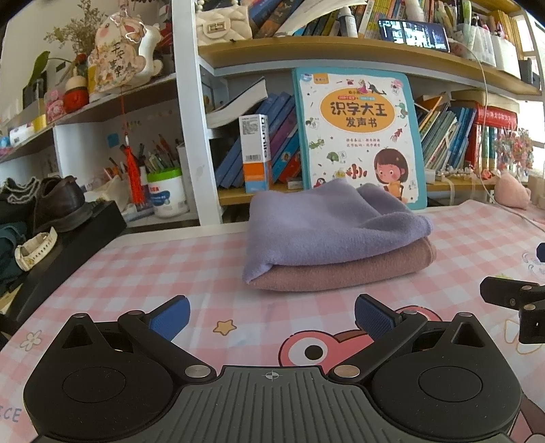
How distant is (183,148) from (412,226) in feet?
1.42

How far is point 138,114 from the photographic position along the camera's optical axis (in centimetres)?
63.7

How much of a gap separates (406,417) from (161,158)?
659mm

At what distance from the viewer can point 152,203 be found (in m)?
0.52

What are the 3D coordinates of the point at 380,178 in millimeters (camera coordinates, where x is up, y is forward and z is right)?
(101, 424, 194)

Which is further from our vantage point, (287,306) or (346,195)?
(346,195)

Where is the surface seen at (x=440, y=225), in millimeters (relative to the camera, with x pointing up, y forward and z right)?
(15, 352, 273)

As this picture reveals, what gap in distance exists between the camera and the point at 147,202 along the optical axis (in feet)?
1.76

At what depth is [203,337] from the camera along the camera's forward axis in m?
0.20

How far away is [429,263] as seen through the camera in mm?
235

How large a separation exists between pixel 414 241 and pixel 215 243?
272mm

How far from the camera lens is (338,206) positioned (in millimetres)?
304

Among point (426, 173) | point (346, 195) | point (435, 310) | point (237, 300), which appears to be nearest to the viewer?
point (435, 310)

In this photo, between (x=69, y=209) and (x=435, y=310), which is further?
(x=69, y=209)

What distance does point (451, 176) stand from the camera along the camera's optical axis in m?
0.47

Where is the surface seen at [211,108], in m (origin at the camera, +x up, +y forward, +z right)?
(0.306, 0.551, -0.151)

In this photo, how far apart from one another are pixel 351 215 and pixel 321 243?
8.0 centimetres

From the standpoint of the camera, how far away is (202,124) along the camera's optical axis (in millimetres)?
388

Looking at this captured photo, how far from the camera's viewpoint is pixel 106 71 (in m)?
0.34

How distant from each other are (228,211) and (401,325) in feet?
1.55

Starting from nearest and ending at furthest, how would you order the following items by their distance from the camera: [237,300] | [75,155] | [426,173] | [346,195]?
[237,300] < [346,195] < [426,173] < [75,155]

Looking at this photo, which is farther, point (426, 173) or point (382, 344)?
point (426, 173)

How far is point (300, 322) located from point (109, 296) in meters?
0.23
